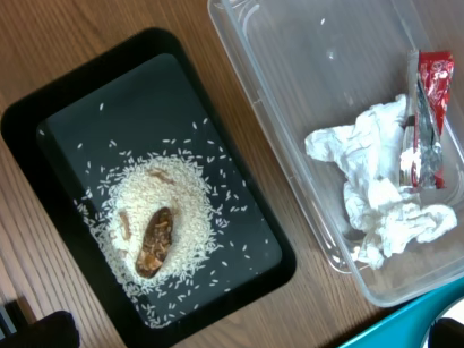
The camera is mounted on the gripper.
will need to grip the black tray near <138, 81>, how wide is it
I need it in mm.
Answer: 192 mm.
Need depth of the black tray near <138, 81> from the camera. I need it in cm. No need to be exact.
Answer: 37 cm.
